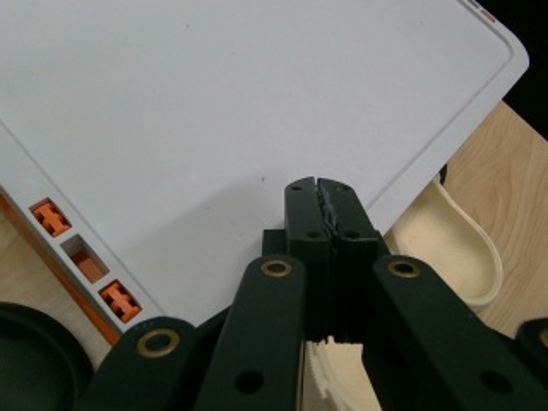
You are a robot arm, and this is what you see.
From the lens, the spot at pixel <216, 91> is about 0.13 m away.
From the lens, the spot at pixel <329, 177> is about 0.12 m away.
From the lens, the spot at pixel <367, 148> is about 0.14 m away.
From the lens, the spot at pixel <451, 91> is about 0.17 m away.
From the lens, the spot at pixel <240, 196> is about 0.11 m away.
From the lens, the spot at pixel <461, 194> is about 0.39 m away.
